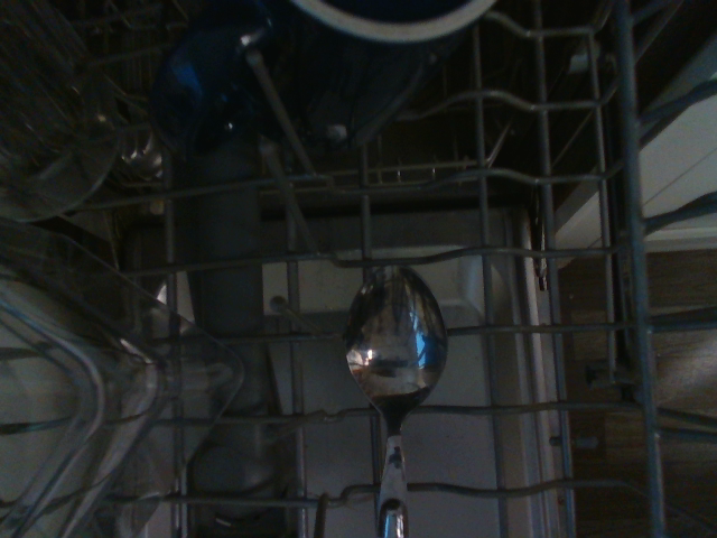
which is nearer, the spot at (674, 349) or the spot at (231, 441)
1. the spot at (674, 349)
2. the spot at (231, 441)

2. the spot at (231, 441)

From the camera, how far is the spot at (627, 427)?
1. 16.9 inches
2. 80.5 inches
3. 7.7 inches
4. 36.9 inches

4. 36.9 inches

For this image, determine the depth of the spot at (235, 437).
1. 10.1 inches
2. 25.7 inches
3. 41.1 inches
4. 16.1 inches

1. 10.1 inches

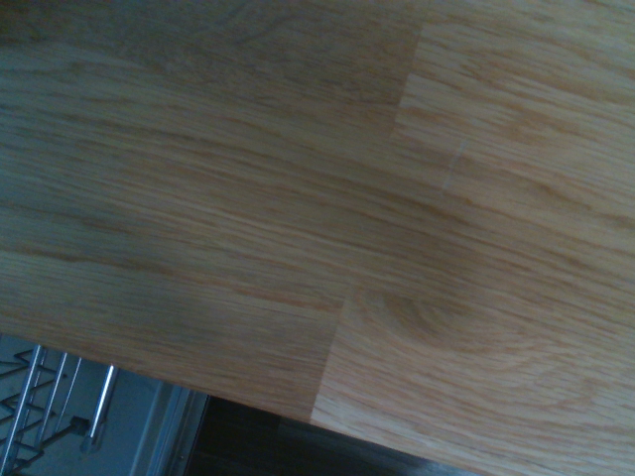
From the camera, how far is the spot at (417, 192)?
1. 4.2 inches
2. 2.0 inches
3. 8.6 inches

3. 8.6 inches

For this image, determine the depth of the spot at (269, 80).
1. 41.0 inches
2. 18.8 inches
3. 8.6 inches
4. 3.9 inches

3. 8.6 inches

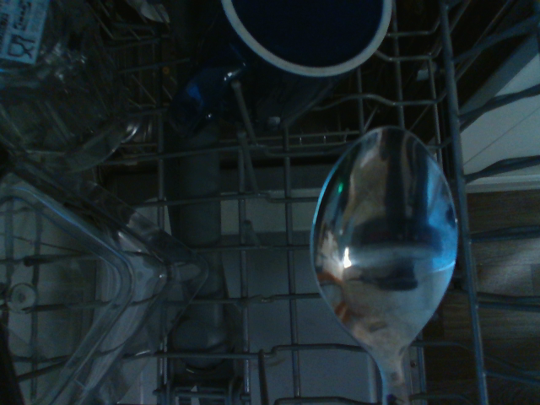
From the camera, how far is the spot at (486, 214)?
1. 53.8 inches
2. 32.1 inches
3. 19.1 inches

2. 32.1 inches

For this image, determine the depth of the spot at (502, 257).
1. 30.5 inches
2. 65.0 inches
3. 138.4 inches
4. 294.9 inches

1. 30.5 inches

